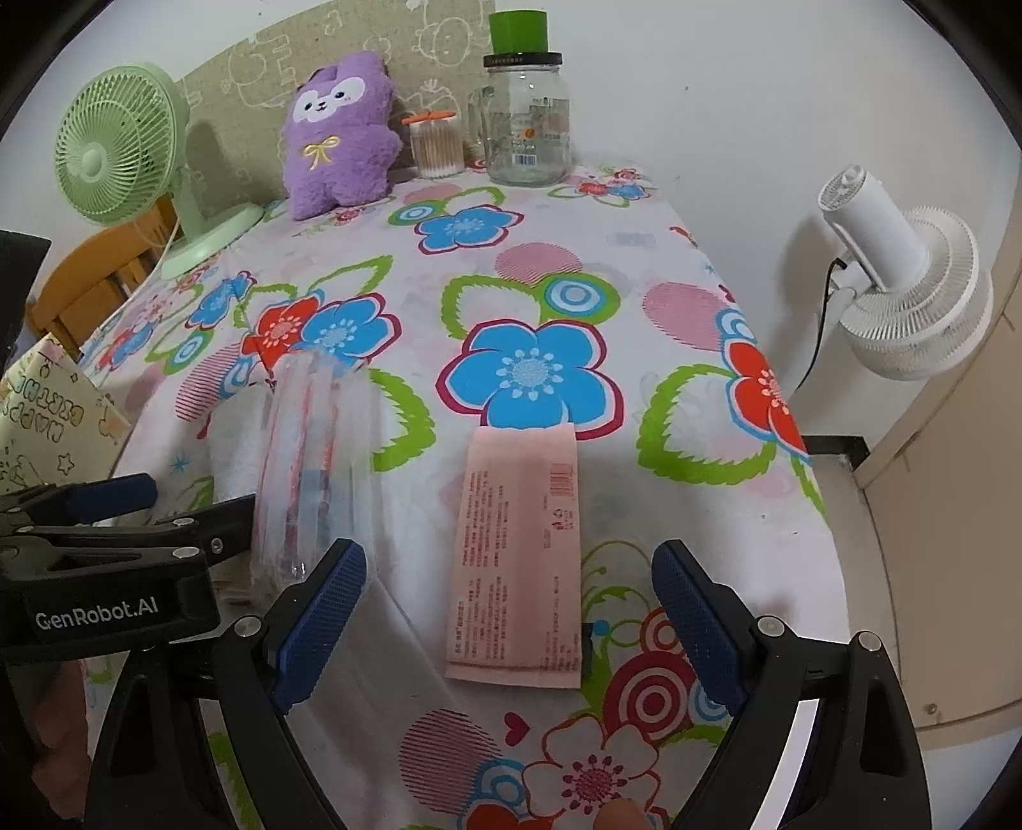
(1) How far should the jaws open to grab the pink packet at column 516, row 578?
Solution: 0.038 meters
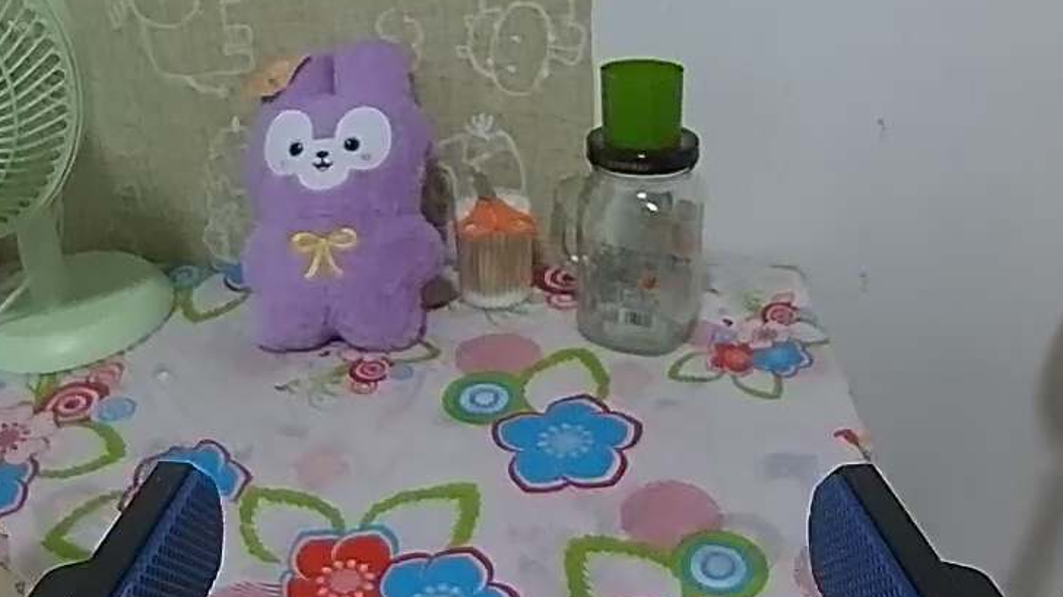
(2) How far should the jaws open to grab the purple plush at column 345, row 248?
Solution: 0.117 meters
